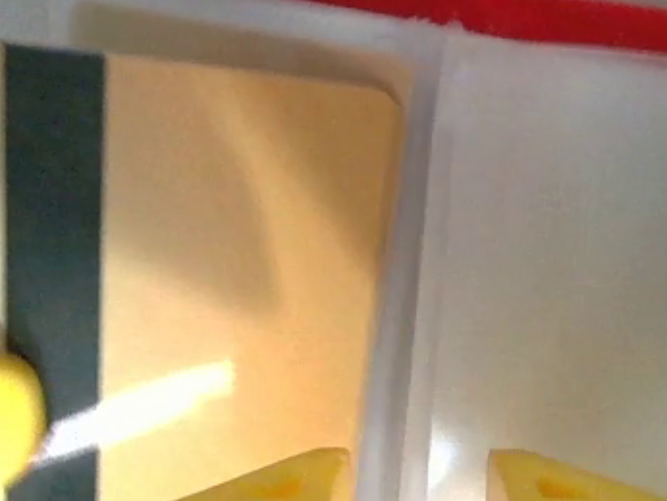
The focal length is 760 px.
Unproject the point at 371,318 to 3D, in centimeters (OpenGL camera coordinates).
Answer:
(0.5, -0.9, -10.2)

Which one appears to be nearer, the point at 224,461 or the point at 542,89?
the point at 542,89

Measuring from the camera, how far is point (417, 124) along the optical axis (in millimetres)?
94

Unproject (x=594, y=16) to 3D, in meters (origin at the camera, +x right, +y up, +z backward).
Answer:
(0.029, 0.026, -0.081)

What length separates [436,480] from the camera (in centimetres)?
10.4

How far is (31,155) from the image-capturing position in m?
0.099

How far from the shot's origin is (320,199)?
0.097 m

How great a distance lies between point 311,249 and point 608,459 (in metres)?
0.044

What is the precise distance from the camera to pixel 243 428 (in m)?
0.109

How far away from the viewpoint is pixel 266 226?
99mm

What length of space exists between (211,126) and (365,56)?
0.021 m

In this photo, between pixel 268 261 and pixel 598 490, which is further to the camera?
pixel 268 261

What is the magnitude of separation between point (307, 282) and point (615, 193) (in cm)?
4.1

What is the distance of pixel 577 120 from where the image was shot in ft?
0.269

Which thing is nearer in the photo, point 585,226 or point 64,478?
point 585,226

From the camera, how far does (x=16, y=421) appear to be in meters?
0.107

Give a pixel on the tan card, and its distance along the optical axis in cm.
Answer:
(243, 251), 10.1 cm

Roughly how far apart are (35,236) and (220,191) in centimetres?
2.5
